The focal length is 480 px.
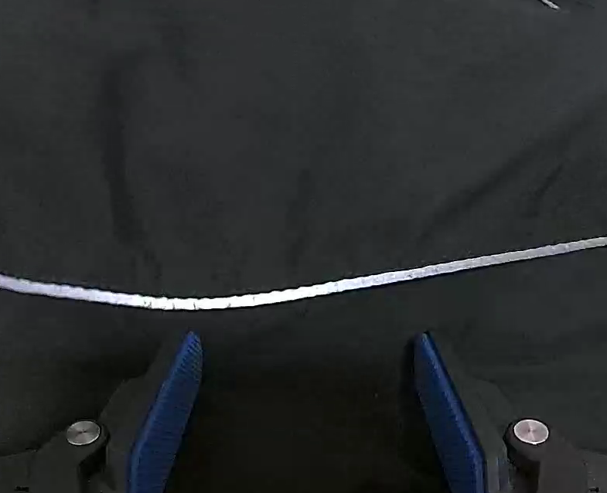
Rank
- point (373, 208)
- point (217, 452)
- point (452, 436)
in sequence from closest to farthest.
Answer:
point (452, 436)
point (217, 452)
point (373, 208)

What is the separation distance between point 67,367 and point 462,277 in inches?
4.15

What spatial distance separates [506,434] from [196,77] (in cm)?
12.5

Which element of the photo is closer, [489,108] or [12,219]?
[12,219]

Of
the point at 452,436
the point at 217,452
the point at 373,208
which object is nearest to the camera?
the point at 452,436

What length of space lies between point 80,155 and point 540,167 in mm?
140

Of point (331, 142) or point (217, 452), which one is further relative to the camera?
point (331, 142)

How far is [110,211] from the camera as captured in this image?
0.120 metres

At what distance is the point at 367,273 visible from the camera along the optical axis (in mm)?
121

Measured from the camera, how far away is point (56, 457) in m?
0.066

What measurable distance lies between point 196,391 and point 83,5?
13.3 cm

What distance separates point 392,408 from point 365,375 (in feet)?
0.035

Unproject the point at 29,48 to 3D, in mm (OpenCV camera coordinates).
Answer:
(-92, -64, 129)

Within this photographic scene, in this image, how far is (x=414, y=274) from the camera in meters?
0.122

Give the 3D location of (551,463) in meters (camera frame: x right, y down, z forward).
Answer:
(0.040, 0.036, 0.064)

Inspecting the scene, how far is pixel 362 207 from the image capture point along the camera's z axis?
126mm

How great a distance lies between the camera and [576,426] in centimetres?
10.7

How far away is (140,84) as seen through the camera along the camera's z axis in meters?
0.132

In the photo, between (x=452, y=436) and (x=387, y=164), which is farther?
(x=387, y=164)

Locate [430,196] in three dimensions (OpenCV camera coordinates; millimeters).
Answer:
(35, -14, 129)

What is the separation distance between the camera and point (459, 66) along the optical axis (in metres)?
0.146

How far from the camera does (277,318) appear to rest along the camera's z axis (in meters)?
0.115

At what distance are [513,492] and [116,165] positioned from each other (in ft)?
0.398
